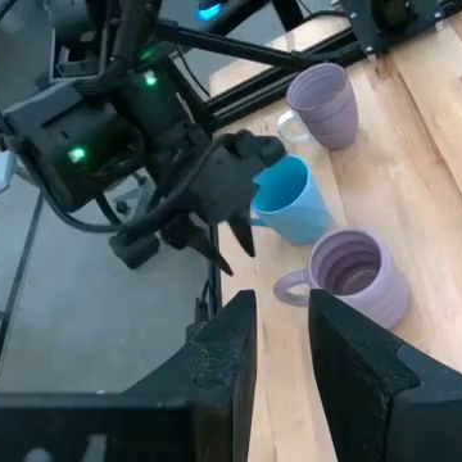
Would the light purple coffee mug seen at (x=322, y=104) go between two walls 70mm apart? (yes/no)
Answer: no
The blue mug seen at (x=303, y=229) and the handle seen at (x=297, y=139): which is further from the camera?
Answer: It would be the handle.
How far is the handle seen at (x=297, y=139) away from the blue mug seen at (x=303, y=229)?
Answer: approx 160mm
